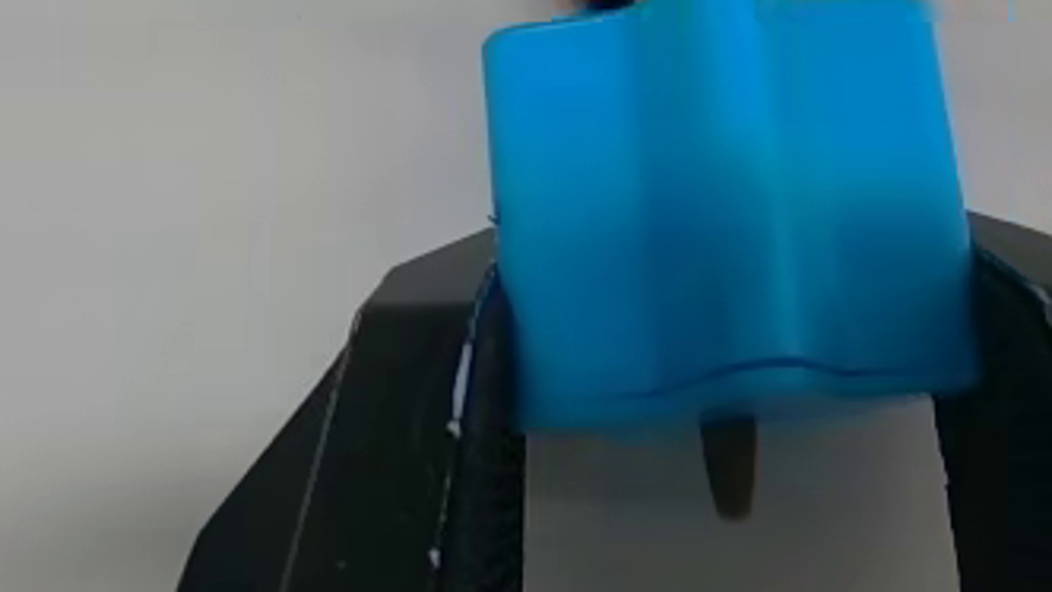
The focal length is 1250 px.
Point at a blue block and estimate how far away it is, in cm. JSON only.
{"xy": [730, 191], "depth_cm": 7.7}
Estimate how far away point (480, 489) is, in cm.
7.1
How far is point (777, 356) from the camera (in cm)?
7.4
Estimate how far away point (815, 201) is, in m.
0.080
